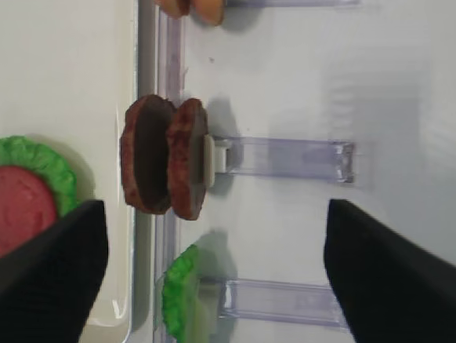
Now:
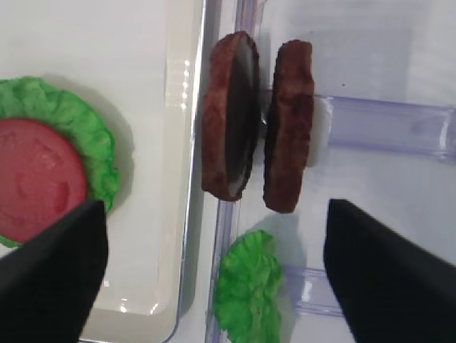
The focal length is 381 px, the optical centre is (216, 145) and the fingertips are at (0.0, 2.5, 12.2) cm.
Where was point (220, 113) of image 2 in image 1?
[129, 146]
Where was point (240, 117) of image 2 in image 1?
[154, 152]
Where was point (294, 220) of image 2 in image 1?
[224, 237]
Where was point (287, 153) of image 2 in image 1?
[174, 171]
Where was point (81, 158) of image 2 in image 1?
[52, 193]
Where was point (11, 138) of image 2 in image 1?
[1, 181]
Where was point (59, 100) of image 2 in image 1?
[36, 151]
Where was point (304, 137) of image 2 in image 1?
[183, 159]
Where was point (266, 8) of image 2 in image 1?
[186, 78]
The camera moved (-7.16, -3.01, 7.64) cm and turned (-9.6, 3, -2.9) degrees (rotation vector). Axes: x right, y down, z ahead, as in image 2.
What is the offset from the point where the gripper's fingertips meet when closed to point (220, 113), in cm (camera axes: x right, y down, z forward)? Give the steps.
Same point in image 1: (129, 146)
Lens distortion: small
With the camera's turn undone = (129, 146) rotated by (9.6, -3, 2.9) degrees = (108, 76)
Disparity in x = 108 − 220 = -112 px
Pixels from centre = 108 − 216 = -108 px
Depth = (focal length × move right − pixels from centre × move ahead) ÷ disparity = (381 × (-7.16) − (-108) × 7.64) ÷ (-112) = (-2727.96 − (-825.12)) ÷ (-112) = -1902.84 ÷ (-112) = 17.0 cm
Right of the camera = (x − centre x) × depth ÷ focal length = (220 − 216) × 17.0 ÷ 381 = 0.2 cm
Down from the camera = (y − centre y) × depth ÷ focal length = (113 − 145) × 17.0 ÷ 381 = -1.4 cm
From the fingertips = (right, down, depth) − fingertips = (0.2, -1.4, 17.0) − (0.0, 2.5, 12.2) = (0.2, -3.9, 4.8) cm
Between the fingers? no
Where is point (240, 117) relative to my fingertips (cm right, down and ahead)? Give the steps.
Same point in image 1: (154, 152)
Lens distortion: small
With the camera's turn undone = (154, 152) rotated by (9.6, -3, 2.9) degrees = (134, 84)
Disparity in x = 134 − 240 = -106 px
Pixels from centre = 134 − 216 = -82 px
Depth = (focal length × move right − pixels from centre × move ahead) ÷ disparity = (381 × (-7.16) − (-82) × 7.64) ÷ (-106) = (-2727.96 − (-626.48)) ÷ (-106) = -2101.48 ÷ (-106) = 19.8 cm
Right of the camera = (x − centre x) × depth ÷ focal length = (240 − 216) × 19.8 ÷ 381 = 1.2 cm
Down from the camera = (y − centre y) × depth ÷ focal length = (117 − 145) × 19.8 ÷ 381 = -1.5 cm
From the fingertips = (right, down, depth) − fingertips = (1.2, -1.5, 19.8) − (0.0, 2.5, 12.2) = (1.2, -4.0, 7.6) cm
Between the fingers? no
